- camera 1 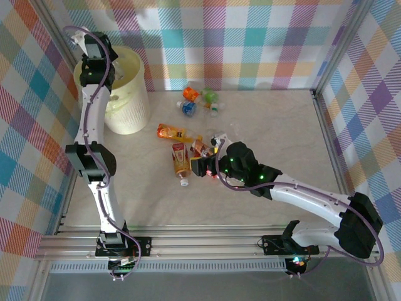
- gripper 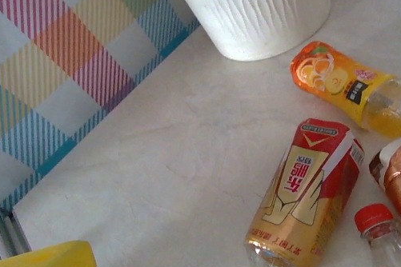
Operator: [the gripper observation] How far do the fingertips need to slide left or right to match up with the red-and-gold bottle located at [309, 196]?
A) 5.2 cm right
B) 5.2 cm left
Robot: A
